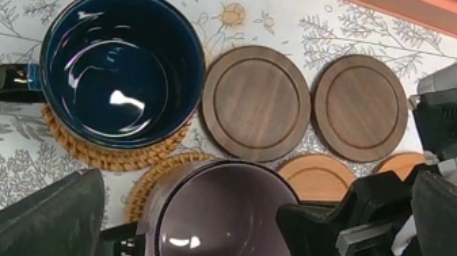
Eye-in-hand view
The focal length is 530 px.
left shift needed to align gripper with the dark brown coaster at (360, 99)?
No
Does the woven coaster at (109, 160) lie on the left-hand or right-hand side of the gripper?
Left
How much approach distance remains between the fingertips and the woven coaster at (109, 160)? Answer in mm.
130 millimeters
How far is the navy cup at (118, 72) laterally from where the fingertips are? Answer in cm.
Left: 9.8 centimeters
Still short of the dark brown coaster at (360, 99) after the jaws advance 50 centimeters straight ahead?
No
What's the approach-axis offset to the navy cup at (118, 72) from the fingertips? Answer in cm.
17.5 centimeters
